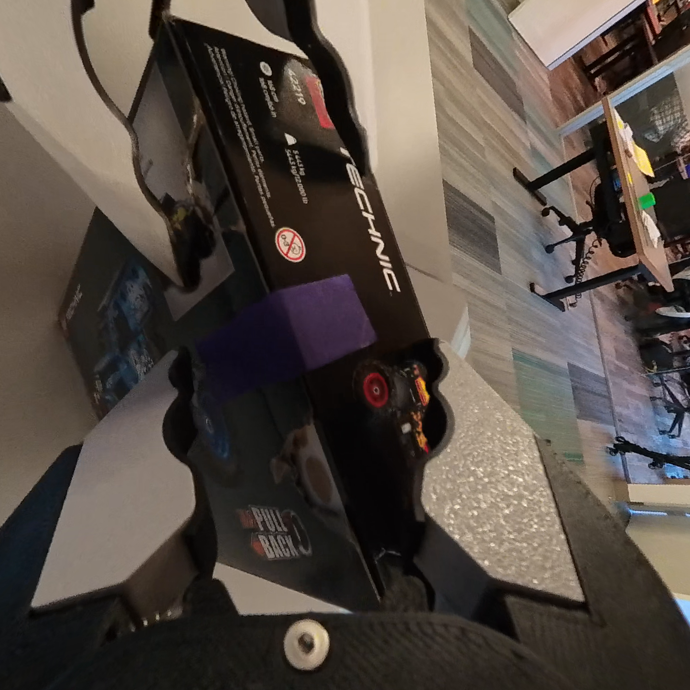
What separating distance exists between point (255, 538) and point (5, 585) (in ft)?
0.351

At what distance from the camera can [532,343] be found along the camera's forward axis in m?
2.828

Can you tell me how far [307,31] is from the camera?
0.117 meters

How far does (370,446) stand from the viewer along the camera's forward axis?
120mm

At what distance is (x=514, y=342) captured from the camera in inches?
103.99

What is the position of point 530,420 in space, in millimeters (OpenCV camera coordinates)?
(1157, 497, 2508)

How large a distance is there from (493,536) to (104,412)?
0.270 metres

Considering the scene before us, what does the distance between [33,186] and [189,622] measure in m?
0.387

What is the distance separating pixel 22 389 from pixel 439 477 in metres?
0.316

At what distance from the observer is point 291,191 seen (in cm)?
12.7

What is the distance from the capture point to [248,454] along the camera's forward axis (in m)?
0.139

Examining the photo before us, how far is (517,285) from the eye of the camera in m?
2.904

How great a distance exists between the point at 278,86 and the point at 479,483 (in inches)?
5.40

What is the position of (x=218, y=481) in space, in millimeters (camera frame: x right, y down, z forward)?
(-56, 60, 159)

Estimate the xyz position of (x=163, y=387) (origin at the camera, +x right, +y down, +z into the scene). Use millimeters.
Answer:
(-51, 12, 103)

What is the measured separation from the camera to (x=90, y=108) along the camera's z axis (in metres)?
0.096

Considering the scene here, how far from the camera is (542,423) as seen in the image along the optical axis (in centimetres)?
262.4

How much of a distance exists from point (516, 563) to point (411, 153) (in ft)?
2.862
